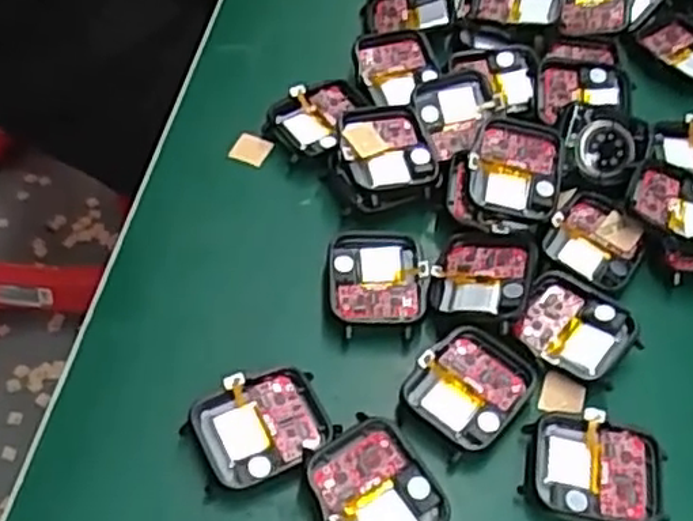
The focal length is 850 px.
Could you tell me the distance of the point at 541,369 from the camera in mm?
309

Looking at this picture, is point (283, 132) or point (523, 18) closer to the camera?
point (283, 132)

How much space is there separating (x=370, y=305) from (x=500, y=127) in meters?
0.098

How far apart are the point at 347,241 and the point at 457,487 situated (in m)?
0.105

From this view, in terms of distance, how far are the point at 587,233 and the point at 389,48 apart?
12.8 centimetres

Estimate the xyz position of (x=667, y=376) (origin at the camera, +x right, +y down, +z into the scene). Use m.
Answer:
(0.119, 0.043, 0.315)

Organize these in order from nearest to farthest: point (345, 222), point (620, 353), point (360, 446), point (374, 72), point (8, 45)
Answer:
point (360, 446)
point (620, 353)
point (345, 222)
point (374, 72)
point (8, 45)

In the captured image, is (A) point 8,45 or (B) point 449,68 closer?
(B) point 449,68

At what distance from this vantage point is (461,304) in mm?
326

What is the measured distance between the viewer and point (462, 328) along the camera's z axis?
315 millimetres

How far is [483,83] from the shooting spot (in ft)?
1.241

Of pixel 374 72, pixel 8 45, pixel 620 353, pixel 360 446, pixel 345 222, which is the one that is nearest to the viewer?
pixel 360 446

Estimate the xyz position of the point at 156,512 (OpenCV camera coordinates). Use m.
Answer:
(-0.062, 0.082, 0.278)

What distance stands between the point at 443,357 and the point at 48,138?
599 mm

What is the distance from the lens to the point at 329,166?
363 mm

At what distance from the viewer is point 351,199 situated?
13.93 inches

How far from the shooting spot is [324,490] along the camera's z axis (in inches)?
10.85

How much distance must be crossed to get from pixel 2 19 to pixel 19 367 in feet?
1.826

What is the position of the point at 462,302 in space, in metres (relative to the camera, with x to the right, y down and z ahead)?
(0.044, 0.016, 0.326)

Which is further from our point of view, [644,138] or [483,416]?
[644,138]

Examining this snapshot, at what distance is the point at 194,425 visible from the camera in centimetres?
28.9

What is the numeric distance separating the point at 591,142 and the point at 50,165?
104.6cm

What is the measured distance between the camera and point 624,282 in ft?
1.097
